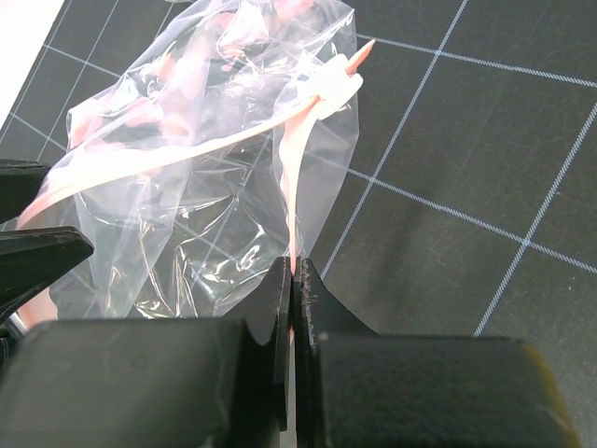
**the depth at the black gridded mat at (485, 140)? A rough figure will do.**
About 25 cm from the camera.

